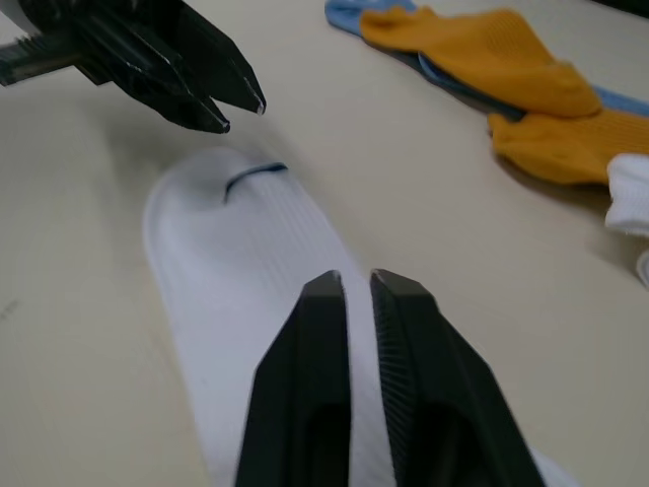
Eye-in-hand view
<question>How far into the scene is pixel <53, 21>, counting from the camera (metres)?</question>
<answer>It's 0.160 m away.</answer>
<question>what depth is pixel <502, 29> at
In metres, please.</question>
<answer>It's about 0.273 m away.</answer>
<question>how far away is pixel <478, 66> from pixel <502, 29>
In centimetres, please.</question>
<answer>I'd say 4.4 cm.</answer>
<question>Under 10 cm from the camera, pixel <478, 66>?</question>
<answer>No</answer>
